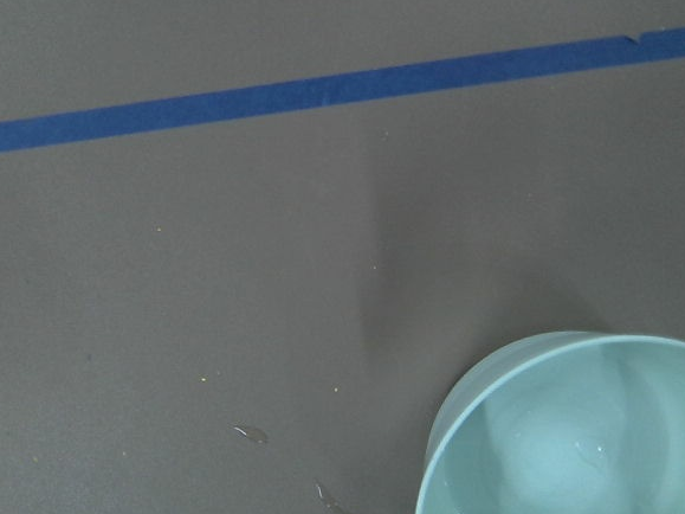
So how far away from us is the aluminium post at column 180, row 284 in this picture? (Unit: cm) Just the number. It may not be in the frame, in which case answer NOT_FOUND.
NOT_FOUND
